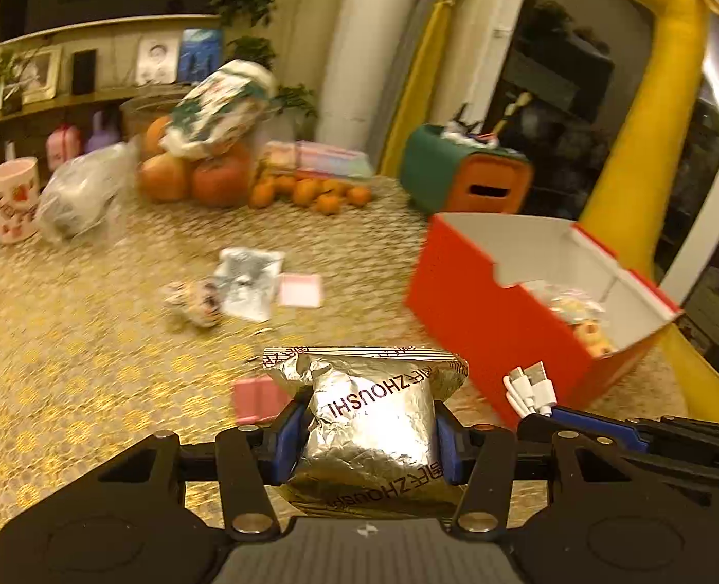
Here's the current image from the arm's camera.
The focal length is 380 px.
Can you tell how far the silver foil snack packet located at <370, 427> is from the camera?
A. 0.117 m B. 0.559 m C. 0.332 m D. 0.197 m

A

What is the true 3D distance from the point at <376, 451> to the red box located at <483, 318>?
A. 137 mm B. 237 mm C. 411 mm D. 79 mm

B

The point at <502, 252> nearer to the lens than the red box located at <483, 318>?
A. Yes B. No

B

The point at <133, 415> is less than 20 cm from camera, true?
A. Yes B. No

B

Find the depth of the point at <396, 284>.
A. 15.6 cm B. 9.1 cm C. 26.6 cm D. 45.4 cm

D

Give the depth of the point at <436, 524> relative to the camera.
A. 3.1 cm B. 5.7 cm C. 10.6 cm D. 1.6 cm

B

